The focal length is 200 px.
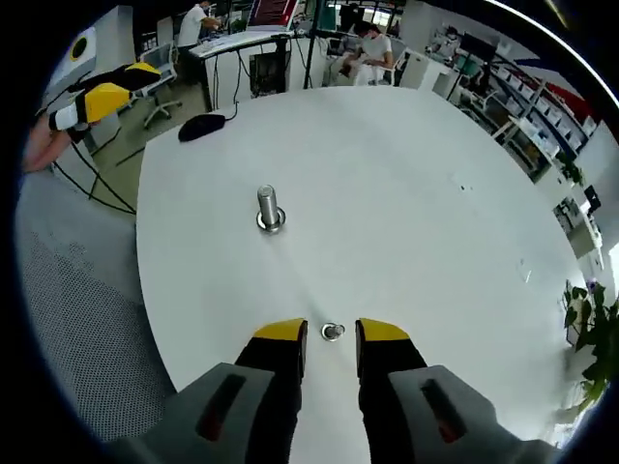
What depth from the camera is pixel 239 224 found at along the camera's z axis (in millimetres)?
258

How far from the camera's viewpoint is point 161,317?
17.6 cm

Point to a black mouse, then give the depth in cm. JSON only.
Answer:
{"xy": [200, 126], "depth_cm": 33.7}

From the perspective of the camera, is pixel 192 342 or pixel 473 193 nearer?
pixel 192 342

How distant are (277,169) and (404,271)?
0.247 metres

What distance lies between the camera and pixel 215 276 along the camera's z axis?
218 millimetres

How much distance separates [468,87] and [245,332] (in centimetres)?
531.8

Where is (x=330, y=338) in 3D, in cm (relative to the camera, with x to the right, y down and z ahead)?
(0.5, 11.7, 19.9)

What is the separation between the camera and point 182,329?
0.177 metres

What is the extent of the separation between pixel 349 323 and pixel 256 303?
4.21 inches

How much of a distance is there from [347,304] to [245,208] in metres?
0.188

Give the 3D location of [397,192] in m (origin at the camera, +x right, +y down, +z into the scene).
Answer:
(0.121, -0.063, 0.324)

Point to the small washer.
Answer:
(331, 333)

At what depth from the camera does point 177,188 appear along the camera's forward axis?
275mm

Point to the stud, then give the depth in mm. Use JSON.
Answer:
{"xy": [268, 207], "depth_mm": 217}

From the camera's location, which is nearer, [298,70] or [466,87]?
[298,70]

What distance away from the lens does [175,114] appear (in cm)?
188.3

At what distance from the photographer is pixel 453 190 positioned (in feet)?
1.164

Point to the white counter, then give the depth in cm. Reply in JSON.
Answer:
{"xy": [405, 212], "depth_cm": 30.5}

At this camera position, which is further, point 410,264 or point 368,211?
point 368,211

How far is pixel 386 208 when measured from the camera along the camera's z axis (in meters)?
0.303
